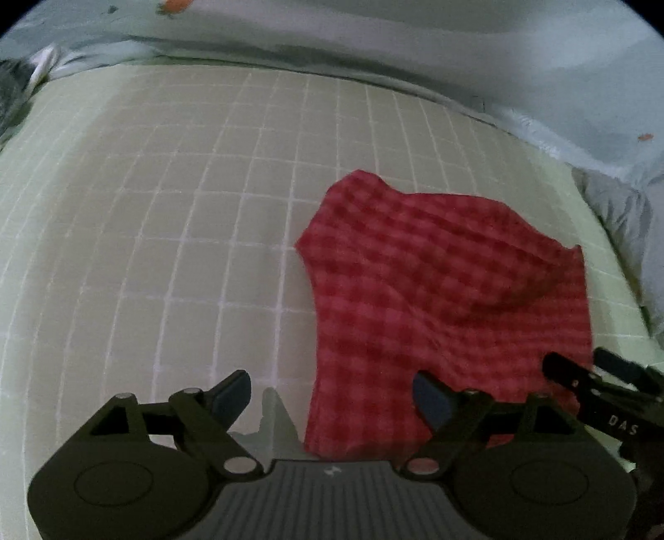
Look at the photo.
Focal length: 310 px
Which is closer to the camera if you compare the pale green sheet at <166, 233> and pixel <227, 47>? pale green sheet at <166, 233>
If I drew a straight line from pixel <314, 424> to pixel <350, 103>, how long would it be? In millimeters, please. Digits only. 325
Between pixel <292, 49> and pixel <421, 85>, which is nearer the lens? pixel <292, 49>
